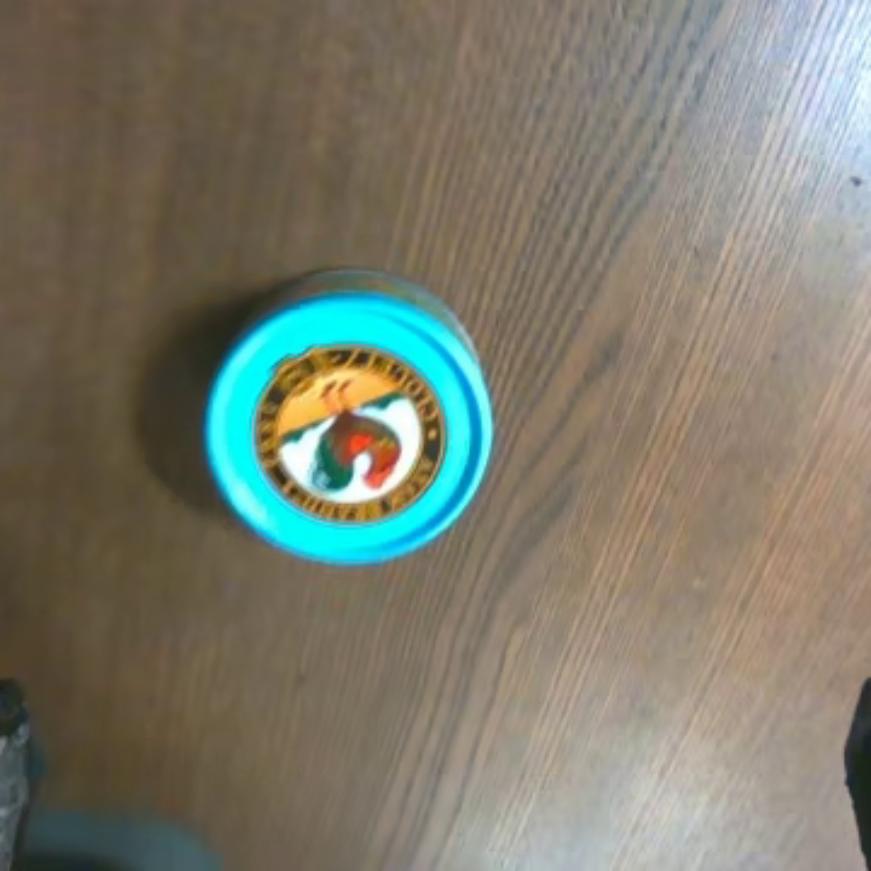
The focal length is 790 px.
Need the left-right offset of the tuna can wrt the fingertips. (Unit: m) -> It's 0.025 meters left.
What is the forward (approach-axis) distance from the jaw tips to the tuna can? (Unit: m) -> Something like 0.111 meters.
